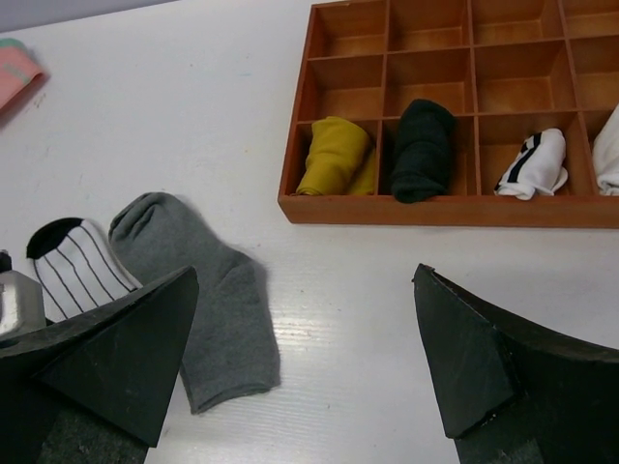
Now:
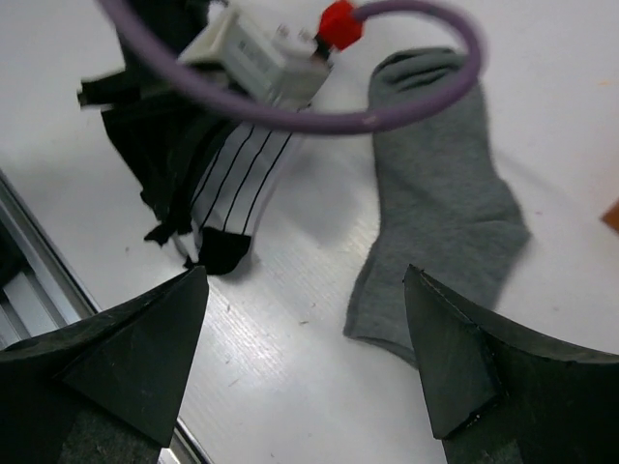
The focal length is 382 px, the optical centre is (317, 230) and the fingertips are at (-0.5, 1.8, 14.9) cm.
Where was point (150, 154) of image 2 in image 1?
out of view
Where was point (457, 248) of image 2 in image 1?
[222, 303]
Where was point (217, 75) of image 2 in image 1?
out of view
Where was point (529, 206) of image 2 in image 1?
[250, 245]
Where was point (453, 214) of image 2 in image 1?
[207, 285]
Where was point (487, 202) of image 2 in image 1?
[220, 263]
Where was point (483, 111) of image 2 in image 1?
[191, 214]
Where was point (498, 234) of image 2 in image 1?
[236, 277]
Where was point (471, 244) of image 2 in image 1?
[227, 294]
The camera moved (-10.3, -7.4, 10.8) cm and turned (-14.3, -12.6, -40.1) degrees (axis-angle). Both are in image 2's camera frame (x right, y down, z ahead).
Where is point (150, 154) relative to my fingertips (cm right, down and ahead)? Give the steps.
In image 1: out of view, so can't triangulate
Estimated depth ≈ 25.8 cm
Right of the camera = (x - centre x) * depth / focal length = (150 - 317) * 25.8 / 382 = -11.3 cm
Down from the camera = (y - centre y) * depth / focal length = (154 - 230) * 25.8 / 382 = -5.1 cm
From the fingertips = (right, down, depth) - fingertips = (-11.3, -5.1, 25.8) - (-0.5, 1.8, 14.9) = (-10.8, -6.9, 10.9) cm
Between the fingers? no
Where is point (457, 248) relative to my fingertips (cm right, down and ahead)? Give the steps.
In image 1: (222, 303)
Lens distortion: small
Corrected for the turn = (222, 303) rotated by (14.3, 12.6, 40.1) degrees = (310, 165)
Shift in x = 310 - 457 = -147 px
Pixels from centre = 310 - 317 = -7 px
Depth = (focal length * move right - pixels from centre * move ahead) / shift = (382 * (-10.3) - (-7) * 10.8) / (-147) = (-3934.6 - (-75.6)) / (-147) = -3859 / (-147) = 26.3 cm
Right of the camera = (x - centre x) * depth / focal length = (457 - 317) * 26.3 / 382 = 9.6 cm
Down from the camera = (y - centre y) * depth / focal length = (248 - 230) * 26.3 / 382 = 1.2 cm
From the fingertips = (right, down, depth) - fingertips = (9.6, 1.2, 26.3) - (-0.5, 1.8, 14.9) = (10.1, -0.6, 11.4) cm
Between the fingers? no
